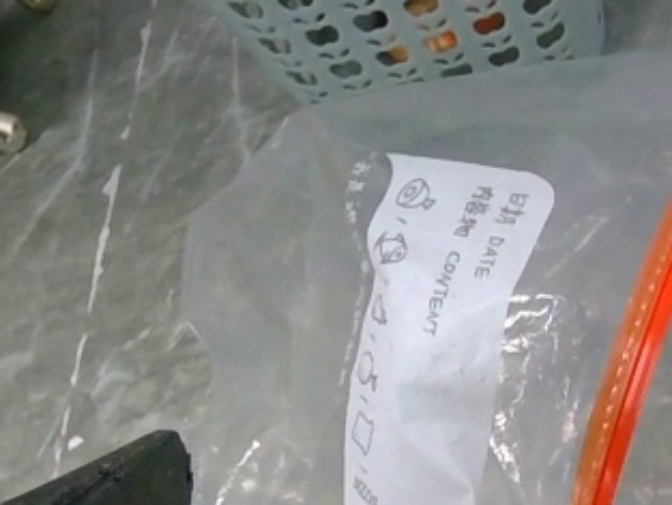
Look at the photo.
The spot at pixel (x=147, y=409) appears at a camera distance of 17 inches.
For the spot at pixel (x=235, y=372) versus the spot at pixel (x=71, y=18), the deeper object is the spot at pixel (x=71, y=18).
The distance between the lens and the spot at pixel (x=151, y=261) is 19 inches.
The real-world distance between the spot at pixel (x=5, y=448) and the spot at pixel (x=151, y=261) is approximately 5 inches.
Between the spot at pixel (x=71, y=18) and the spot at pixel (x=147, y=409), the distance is 13 inches.
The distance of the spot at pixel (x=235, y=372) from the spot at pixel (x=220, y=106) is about 7 inches.
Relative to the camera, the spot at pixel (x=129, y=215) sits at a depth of 20 inches.
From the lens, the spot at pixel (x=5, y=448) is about 19 inches away.
